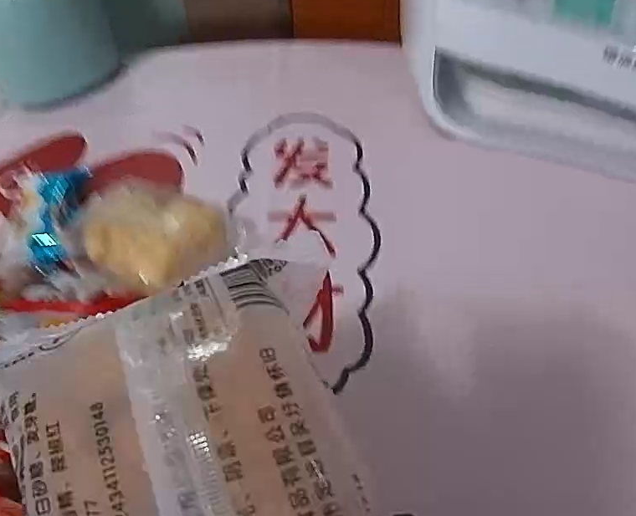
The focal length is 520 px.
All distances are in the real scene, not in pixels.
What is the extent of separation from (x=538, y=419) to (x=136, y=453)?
7.45 inches

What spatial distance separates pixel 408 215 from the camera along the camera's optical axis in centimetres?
29.6

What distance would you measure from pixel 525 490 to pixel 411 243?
0.466 feet

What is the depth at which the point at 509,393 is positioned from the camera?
0.730 ft

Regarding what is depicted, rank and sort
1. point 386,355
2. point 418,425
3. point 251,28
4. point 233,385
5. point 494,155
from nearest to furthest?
point 233,385
point 418,425
point 386,355
point 494,155
point 251,28

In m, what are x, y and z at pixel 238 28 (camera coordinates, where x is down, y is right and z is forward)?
(-0.241, -0.069, 0.489)

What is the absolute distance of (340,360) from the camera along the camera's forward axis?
0.232 meters

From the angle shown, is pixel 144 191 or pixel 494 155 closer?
pixel 144 191

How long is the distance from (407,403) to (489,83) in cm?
21.1

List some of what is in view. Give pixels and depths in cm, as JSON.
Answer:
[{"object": "teal canister", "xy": [48, 34], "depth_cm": 34.9}, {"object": "yellow pastry packet", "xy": [151, 240], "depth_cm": 24.2}, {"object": "blue-white packet", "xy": [50, 217], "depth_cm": 27.3}]

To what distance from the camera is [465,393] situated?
0.728 ft

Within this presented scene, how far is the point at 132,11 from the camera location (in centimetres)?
47.3

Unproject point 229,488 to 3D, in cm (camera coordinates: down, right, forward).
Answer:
(4.3, -1.6, 8.8)

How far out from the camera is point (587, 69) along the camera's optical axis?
264 mm

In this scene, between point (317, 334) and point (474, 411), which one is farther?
point (317, 334)

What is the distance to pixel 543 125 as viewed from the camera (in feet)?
1.050

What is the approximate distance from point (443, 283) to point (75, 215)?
0.701 feet

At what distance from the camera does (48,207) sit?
0.914ft
